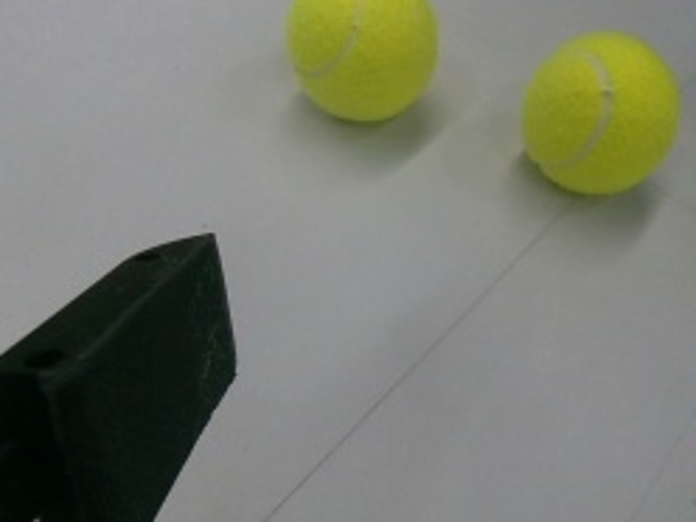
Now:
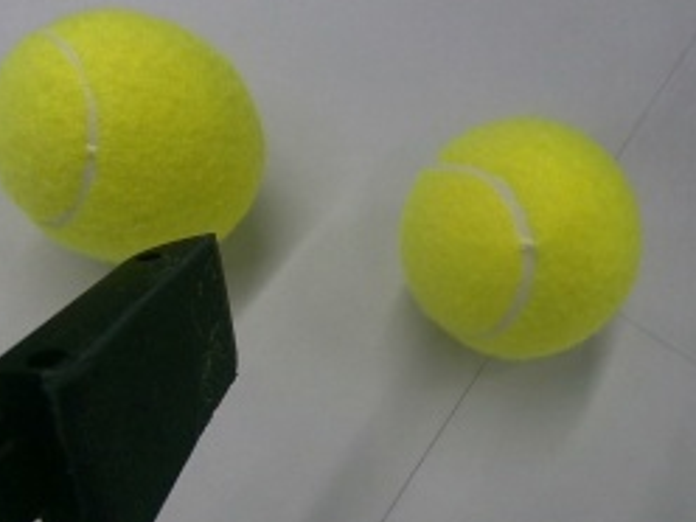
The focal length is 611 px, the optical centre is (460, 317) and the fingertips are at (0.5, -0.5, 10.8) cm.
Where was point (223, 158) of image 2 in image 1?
[419, 44]
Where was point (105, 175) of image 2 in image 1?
[360, 38]
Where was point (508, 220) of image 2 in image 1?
[595, 76]
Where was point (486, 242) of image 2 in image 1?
[580, 89]
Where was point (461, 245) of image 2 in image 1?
[563, 92]
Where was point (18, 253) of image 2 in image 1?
[284, 102]
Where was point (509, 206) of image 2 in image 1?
[596, 69]
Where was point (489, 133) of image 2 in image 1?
[585, 36]
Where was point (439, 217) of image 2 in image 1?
[551, 79]
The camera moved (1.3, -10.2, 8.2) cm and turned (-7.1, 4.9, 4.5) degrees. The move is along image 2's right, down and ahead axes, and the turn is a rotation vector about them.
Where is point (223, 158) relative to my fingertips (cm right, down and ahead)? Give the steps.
Match in image 1: (419, 44)
Lens distortion: small
Without the rotation = (419, 44) rotated by (7.1, -4.9, -4.5) degrees = (335, -50)
Shift in y = -50 - 158 = -208 px
Pixels from centre = -50 - 317 = -367 px
Depth = (focal length × move down - pixels from centre × move ahead) / shift = (611 × (-10.2) - (-367) × 8.2) / (-208) = (-6232.2 - (-3009.4)) / (-208) = -3222.8 / (-208) = 15.5 cm
Right of the camera = (x - centre x) × depth / focal length = (223 - 460) × 15.5 / 611 = -6.0 cm
Down from the camera = (y - centre y) × depth / focal length = (158 - 317) × 15.5 / 611 = -4.0 cm
Offset = (right, down, depth) - fingertips = (-6.0, -4.0, 15.5) - (0.5, -0.5, 10.8) = (-6.5, -3.5, 4.7) cm
Between the fingers? no
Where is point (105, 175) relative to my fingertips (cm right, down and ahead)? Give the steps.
Match in image 1: (360, 38)
Lens distortion: small
Without the rotation = (360, 38) rotated by (7.1, -4.9, -4.5) degrees = (270, -55)
Shift in y = -55 - 175 = -230 px
Pixels from centre = -55 - 317 = -372 px
Depth = (focal length × move down - pixels from centre × move ahead) / shift = (611 × (-10.2) - (-372) × 8.2) / (-230) = (-6232.2 - (-3050.4)) / (-230) = -3181.8 / (-230) = 13.8 cm
Right of the camera = (x - centre x) × depth / focal length = (105 - 460) × 13.8 / 611 = -8.0 cm
Down from the camera = (y - centre y) × depth / focal length = (175 - 317) × 13.8 / 611 = -3.2 cm
Offset = (right, down, depth) - fingertips = (-8.0, -3.2, 13.8) - (0.5, -0.5, 10.8) = (-8.5, -2.7, 3.0) cm
Between the fingers? no
